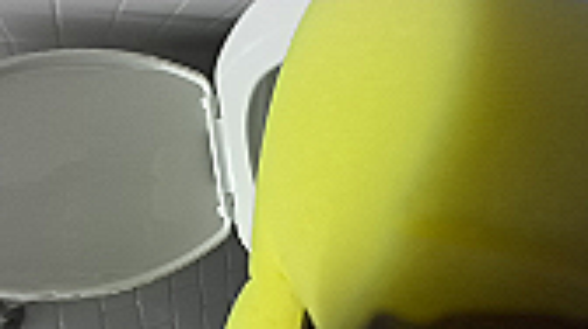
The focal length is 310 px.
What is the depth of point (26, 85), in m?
0.432
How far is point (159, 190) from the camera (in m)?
0.494
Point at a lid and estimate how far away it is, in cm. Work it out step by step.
Position in the image: (113, 215)
Opposite edges: (115, 50), (115, 292)
Size in pixels = 292 - 50 = 242 px
Physical size ≈ 36.6 cm
Depth = focal length · physical size / size in pixels = 310 · 36.6 / 242 = 46.9 cm
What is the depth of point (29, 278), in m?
0.417
